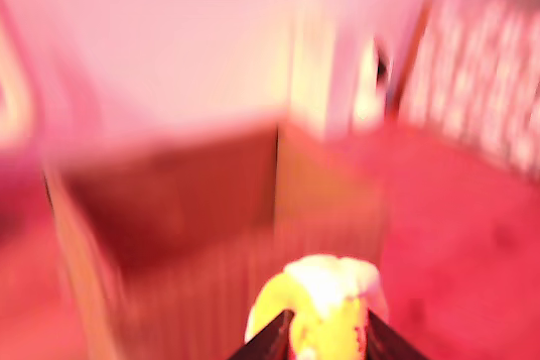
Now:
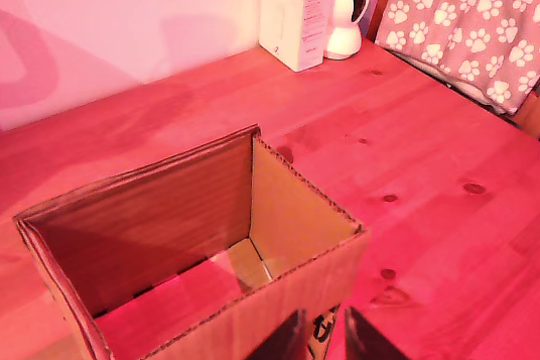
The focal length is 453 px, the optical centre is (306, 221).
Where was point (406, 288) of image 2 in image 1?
[436, 319]
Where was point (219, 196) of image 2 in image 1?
[244, 191]
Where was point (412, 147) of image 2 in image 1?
[438, 194]
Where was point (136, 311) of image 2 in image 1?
hidden
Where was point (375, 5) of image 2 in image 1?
[398, 77]
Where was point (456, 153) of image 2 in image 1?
[484, 201]
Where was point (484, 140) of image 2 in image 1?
[511, 191]
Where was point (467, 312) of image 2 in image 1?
[505, 345]
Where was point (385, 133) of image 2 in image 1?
[410, 182]
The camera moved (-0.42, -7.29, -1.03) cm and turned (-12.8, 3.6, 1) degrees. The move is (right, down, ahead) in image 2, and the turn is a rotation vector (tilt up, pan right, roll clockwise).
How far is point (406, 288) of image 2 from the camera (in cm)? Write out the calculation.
In image 1: (436, 319)
Lens distortion: small
Without the rotation = (436, 319) rotated by (12.8, -3.6, -1) degrees = (404, 214)
Disparity in y = 214 − 288 = -74 px
Pixels from centre = 214 − 221 = -7 px
Depth = (focal length × move down − pixels from centre × move ahead) ÷ disparity = (453 × (-7.29) − (-7) × (-1.03)) ÷ (-74) = (-3302.37 − 7.21) ÷ (-74) = -3309.58 ÷ (-74) = 44.7 cm
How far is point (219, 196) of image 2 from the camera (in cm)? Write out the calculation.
In image 1: (244, 191)
Lens distortion: small
Without the rotation = (244, 191) rotated by (12.8, -3.6, -1) degrees = (210, 87)
Disparity in y = 87 − 196 = -109 px
Pixels from centre = 87 − 221 = -134 px
Depth = (focal length × move down − pixels from centre × move ahead) ÷ disparity = (453 × (-7.29) − (-134) × (-1.03)) ÷ (-109) = (-3302.37 − 138.02) ÷ (-109) = -3440.39 ÷ (-109) = 31.6 cm
